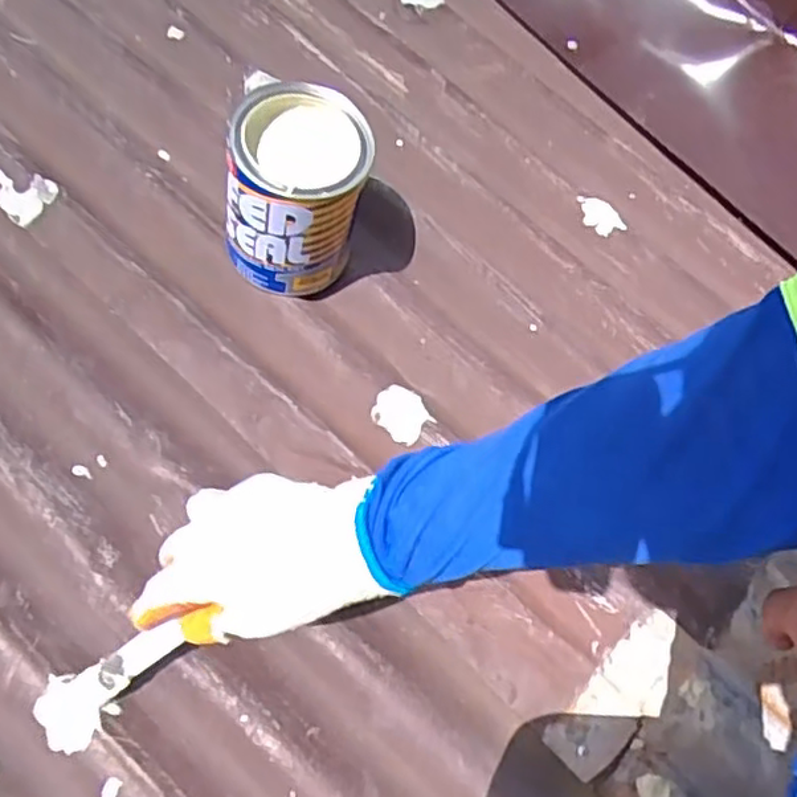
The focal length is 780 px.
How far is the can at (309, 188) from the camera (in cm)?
60.9
